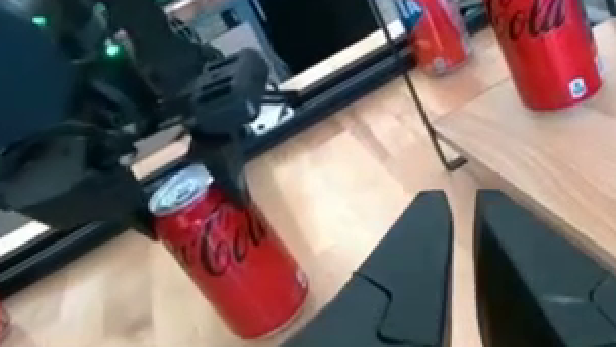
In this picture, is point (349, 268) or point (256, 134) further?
point (256, 134)

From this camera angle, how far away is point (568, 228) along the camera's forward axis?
1.204 feet

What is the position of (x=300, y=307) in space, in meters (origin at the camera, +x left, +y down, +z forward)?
(0.003, 0.096, 0.490)

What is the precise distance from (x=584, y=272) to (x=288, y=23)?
274.5 centimetres

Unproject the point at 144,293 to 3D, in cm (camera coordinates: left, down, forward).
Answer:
(14.2, 10.5, 62.3)

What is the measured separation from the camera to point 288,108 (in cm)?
79.5

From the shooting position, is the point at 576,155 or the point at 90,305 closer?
the point at 576,155

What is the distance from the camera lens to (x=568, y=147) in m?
0.42

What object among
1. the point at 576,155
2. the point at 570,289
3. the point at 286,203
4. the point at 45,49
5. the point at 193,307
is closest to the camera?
the point at 570,289

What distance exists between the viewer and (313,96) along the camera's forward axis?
81.5cm

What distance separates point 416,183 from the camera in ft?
1.84

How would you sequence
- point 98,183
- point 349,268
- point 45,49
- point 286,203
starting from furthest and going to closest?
point 286,203 → point 349,268 → point 98,183 → point 45,49

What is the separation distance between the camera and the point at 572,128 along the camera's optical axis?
43.8 cm

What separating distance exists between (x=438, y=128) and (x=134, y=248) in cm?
35.8

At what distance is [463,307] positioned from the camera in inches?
16.29

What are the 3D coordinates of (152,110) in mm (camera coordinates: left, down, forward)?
(88, -37, 395)

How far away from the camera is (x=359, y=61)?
0.84 m

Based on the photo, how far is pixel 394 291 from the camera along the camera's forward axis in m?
0.07

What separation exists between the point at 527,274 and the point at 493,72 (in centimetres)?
62.7

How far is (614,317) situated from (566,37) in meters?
0.42

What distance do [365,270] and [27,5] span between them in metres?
0.26

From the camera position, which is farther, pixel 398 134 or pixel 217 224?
pixel 398 134

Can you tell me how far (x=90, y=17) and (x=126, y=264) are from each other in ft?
1.25
